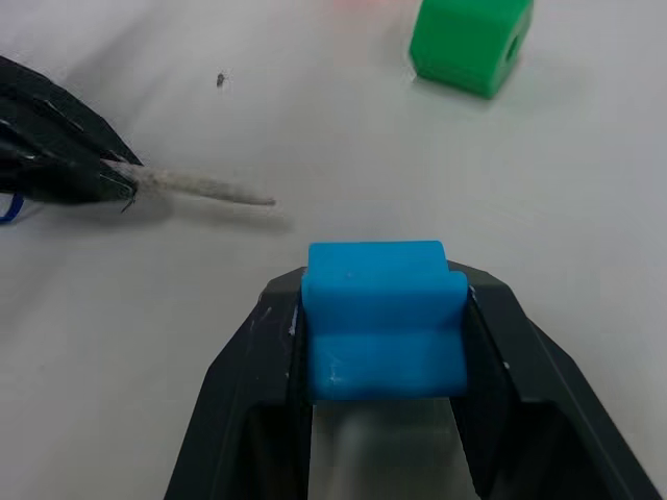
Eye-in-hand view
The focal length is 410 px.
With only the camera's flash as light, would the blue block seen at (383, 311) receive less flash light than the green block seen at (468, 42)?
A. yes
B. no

B. no

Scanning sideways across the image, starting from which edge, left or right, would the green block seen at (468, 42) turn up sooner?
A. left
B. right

B. right

